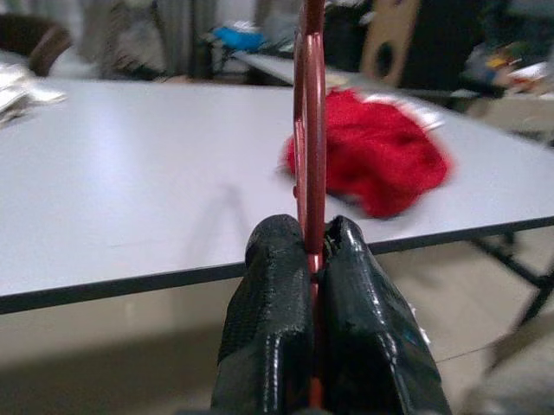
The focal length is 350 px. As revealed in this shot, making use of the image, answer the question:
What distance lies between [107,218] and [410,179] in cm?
29.5

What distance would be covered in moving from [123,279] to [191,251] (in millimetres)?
57

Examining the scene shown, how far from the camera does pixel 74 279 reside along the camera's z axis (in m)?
0.251

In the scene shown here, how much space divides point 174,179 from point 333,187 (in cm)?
17.9

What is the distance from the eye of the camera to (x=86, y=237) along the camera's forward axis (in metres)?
0.293

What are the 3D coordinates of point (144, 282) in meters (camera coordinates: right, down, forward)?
(-0.102, 0.055, 0.262)

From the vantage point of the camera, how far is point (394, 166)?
1.135 ft

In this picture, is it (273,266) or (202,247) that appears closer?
(273,266)

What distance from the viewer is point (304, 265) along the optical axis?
7.1cm

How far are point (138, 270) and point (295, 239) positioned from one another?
22.1cm

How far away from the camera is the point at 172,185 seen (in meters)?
0.385

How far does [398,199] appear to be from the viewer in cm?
34.9

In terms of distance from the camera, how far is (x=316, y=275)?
0.076m

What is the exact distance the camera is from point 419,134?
451 millimetres

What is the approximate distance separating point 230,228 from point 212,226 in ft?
0.056

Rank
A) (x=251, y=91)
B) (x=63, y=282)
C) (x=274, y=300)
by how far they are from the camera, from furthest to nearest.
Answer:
(x=251, y=91), (x=63, y=282), (x=274, y=300)

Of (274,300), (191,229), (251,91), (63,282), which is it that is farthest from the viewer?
(251,91)

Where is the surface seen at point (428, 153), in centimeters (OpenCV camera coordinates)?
(18.5, -7.0, 43.8)

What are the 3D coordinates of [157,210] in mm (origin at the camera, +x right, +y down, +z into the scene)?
(-120, 1, 340)

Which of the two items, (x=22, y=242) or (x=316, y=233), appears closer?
(x=316, y=233)

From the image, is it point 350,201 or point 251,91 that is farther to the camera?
point 251,91

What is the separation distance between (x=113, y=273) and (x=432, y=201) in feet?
1.165

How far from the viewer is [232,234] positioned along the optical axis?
1.042 feet
